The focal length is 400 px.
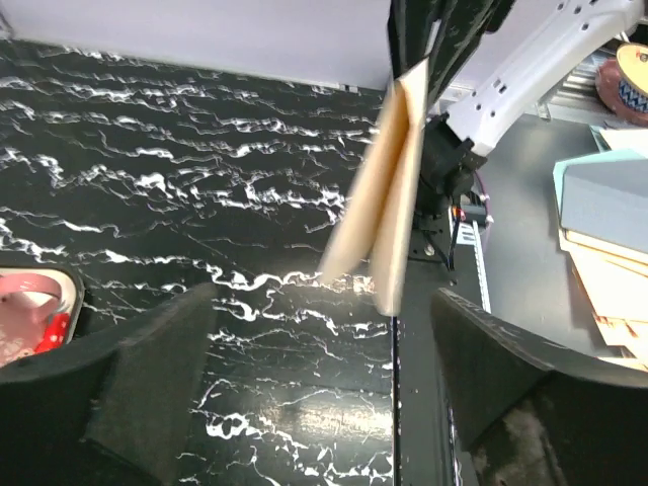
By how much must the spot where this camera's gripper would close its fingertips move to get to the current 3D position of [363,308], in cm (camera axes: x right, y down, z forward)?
(5.1, 5.9, 35.7)

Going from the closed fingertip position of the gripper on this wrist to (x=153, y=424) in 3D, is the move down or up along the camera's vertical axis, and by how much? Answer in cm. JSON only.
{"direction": "down", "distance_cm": 2.9}

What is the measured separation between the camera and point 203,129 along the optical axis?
2.038ft

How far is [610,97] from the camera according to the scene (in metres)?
0.780

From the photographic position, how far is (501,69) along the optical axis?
432 mm

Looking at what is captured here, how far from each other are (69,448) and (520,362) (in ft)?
0.292

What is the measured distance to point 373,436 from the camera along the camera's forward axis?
16.98 inches

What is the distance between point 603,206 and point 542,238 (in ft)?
0.409

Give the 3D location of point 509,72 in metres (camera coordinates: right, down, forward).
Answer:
(0.199, -0.188, 0.422)

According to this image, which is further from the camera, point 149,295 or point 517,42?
point 517,42

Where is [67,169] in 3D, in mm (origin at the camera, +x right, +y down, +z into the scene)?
(-364, -109, 551)

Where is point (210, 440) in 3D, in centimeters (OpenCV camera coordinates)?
(-12.0, 20.3, 40.8)

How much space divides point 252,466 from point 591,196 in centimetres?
63.0

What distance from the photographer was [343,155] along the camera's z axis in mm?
632

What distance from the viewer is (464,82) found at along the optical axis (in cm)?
76.3

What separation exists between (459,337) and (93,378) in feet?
0.315

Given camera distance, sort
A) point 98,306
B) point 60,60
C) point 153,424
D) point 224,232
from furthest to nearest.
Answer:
point 60,60, point 224,232, point 98,306, point 153,424

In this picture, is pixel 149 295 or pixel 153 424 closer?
pixel 153 424

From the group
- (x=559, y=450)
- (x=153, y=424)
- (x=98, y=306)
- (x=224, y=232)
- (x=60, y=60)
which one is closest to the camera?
(x=559, y=450)

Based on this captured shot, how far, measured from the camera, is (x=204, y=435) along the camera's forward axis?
0.410 metres

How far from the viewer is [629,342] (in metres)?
0.514

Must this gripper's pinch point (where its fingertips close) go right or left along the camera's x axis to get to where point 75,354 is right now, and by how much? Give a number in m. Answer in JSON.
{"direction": "left", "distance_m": 0.050}

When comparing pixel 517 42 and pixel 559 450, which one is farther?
pixel 517 42

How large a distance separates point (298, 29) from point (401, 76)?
610 mm

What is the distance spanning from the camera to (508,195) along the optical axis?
0.634 m

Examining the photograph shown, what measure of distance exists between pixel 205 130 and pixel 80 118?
0.187 meters

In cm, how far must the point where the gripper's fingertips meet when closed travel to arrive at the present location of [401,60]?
11.5
